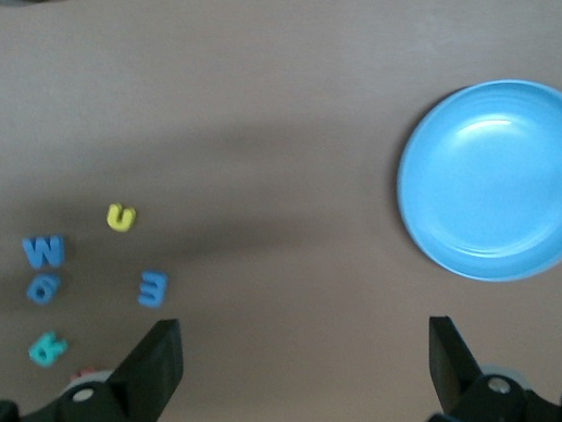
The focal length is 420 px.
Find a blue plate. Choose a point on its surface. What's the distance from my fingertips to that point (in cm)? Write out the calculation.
Where the fingertips would meet: at (306, 323), depth: about 16.4 cm
Blue plate: at (503, 173), depth: about 42.0 cm
Ahead = object depth - fingertip depth = 42.0 - 16.4 = 25.6 cm
Right of the fingertips: about 18.1 cm
Down from the fingertips: about -5.7 cm
Distance = sqrt(ahead^2 + right^2 + down^2) = sqrt(25.6^2 + 18.1^2 + (-5.7)^2) = 31.9 cm
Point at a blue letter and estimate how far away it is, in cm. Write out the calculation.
Position in the image: (40, 249)
Edge pixels: (27, 253), (63, 250)
Span in pixels = sqrt((63 - 27)^2 + (253 - 250)^2) = 36 px
Actual span: about 3.9 cm
Distance from the camera = focal length * actual span / span in pixels = 420 * 3.9 / 36 = 45.5 cm
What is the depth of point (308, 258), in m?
0.441
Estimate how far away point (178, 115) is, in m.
0.414
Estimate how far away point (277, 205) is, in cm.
43.0
